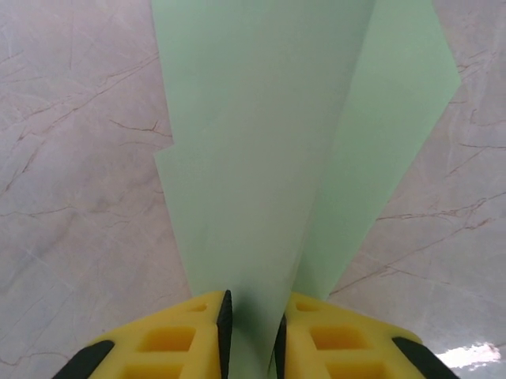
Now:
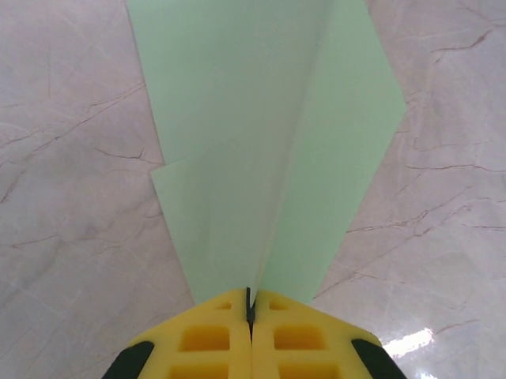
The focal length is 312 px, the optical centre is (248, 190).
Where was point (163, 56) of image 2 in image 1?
[182, 23]
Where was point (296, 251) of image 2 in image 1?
[317, 237]
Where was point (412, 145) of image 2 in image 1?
[468, 119]
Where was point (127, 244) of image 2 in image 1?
[137, 219]
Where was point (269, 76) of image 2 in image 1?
[297, 40]
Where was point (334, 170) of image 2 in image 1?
[368, 146]
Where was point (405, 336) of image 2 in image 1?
[448, 349]
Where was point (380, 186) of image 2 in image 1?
[424, 167]
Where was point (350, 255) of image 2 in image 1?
[382, 246]
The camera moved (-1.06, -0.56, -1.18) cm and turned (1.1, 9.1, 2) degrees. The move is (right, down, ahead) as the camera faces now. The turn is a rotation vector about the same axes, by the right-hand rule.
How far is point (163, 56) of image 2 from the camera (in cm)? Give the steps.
Same point in image 1: (182, 23)
Lens distortion: small
Corrected for the turn = (182, 23) rotated by (-1.1, -9.1, -2) degrees = (123, 26)
Disparity in x = 123 - 163 = -40 px
Pixels from centre = 123 - 248 = -125 px
Depth = (focal length × move right - pixels from centre × move ahead) / disparity = (312 × (-1.06) - (-125) × (-1.18)) / (-40) = (-330.72 - 147.5) / (-40) = -478.22 / (-40) = 12.0 cm
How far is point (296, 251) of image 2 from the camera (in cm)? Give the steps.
Same point in image 1: (317, 237)
Lens distortion: small
Corrected for the turn = (317, 237) rotated by (-1.1, -9.1, -2) degrees = (268, 240)
Disparity in x = 268 - 296 = -28 px
Pixels from centre = 268 - 248 = 20 px
Depth = (focal length × move right - pixels from centre × move ahead) / disparity = (312 × (-1.06) - 20 × (-1.18)) / (-28) = (-330.72 - (-23.6)) / (-28) = -307.12 / (-28) = 11.0 cm
